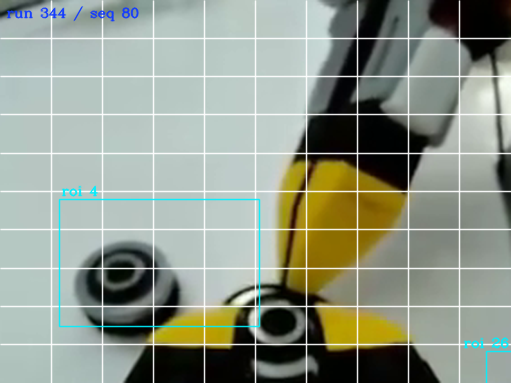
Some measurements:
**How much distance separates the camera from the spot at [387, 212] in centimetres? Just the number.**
11.7

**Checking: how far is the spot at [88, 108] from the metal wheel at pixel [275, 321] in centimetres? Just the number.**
27.1

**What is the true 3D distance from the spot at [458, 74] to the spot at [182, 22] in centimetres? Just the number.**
56.3

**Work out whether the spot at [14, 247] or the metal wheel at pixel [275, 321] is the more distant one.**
spot at [14, 247]

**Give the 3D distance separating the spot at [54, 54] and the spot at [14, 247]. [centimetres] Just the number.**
40.7

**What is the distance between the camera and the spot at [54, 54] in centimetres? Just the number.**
47.8

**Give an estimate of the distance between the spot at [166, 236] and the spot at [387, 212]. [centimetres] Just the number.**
11.5

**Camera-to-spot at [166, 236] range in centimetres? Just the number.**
19.1

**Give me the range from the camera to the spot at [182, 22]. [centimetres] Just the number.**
57.7

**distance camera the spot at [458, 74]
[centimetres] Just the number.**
10.3

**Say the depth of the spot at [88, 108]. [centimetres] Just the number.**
31.7

